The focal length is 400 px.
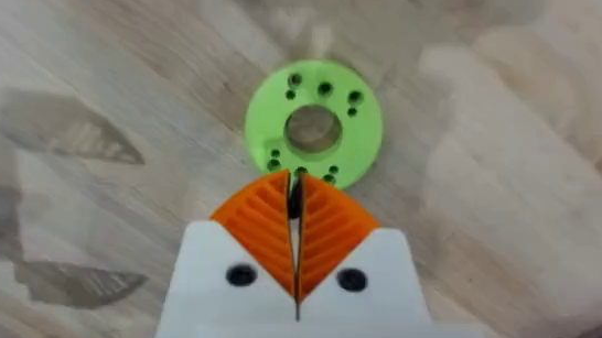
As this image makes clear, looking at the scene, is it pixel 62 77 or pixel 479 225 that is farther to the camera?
pixel 479 225

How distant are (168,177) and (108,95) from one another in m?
0.071

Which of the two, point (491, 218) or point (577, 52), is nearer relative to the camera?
point (577, 52)

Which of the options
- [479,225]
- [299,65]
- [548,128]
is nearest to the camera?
[299,65]

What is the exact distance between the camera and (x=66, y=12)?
0.258 metres

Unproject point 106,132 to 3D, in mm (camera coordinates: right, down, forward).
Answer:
(-141, -26, 289)

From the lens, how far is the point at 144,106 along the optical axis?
281mm

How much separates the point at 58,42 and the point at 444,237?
1.019 feet

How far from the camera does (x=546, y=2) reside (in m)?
0.253

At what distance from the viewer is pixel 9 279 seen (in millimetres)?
338

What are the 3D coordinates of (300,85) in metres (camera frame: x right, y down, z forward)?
(-0.001, -0.053, 0.255)

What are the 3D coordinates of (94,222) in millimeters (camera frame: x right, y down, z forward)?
(-165, 43, 317)

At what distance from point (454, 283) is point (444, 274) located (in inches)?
0.49

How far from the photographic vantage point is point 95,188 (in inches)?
12.03

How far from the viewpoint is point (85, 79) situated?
0.901 ft

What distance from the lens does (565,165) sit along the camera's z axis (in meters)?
0.292

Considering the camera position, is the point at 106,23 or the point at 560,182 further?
the point at 560,182

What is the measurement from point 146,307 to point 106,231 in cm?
7.8

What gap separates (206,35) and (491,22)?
181mm

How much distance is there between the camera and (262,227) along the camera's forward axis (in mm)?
168

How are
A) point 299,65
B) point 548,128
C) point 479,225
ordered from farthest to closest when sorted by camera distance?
point 479,225
point 548,128
point 299,65

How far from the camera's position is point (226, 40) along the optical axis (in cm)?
26.3

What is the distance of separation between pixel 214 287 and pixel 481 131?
225 mm
